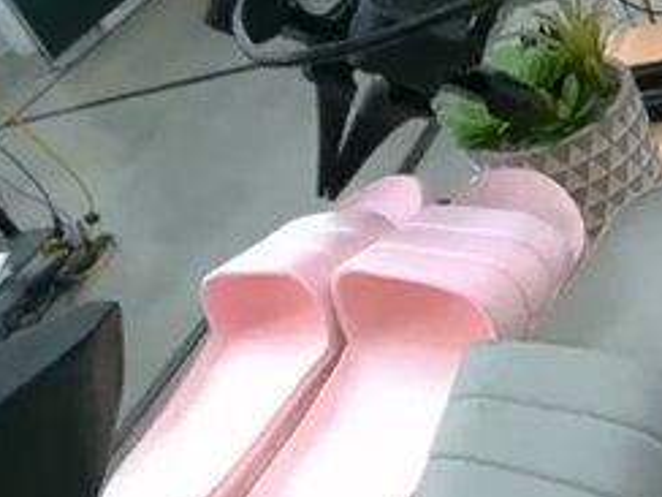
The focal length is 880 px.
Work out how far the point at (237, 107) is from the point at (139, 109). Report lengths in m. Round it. 0.77
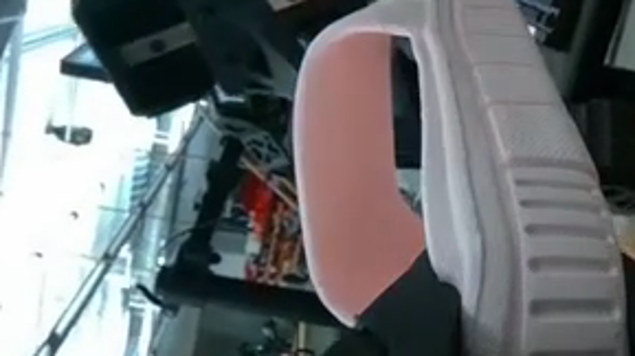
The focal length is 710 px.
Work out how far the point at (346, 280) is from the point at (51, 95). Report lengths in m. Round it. 4.56
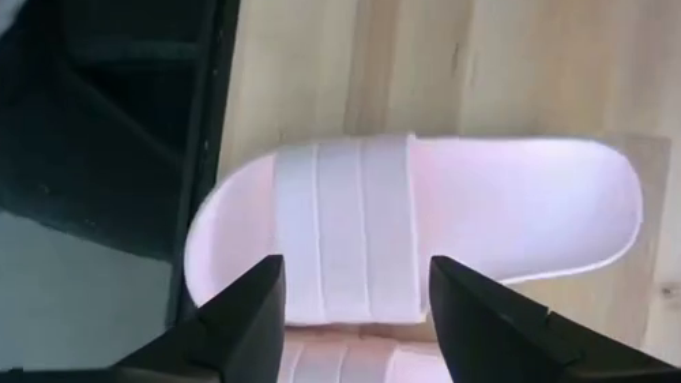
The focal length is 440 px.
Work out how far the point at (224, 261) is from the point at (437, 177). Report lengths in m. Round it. 0.14
